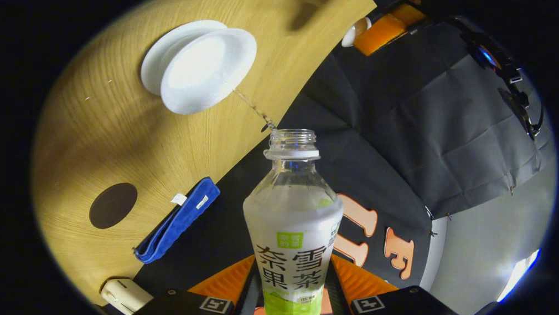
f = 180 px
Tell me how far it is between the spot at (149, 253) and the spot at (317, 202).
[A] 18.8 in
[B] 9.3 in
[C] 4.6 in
[A] 18.8 in

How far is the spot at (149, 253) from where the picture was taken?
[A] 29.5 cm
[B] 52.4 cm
[A] 29.5 cm

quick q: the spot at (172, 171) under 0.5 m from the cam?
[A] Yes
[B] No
[A] Yes

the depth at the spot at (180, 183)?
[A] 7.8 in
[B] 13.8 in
[B] 13.8 in

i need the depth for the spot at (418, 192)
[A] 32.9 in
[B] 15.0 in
[A] 32.9 in

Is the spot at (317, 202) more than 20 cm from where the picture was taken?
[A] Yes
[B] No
[B] No

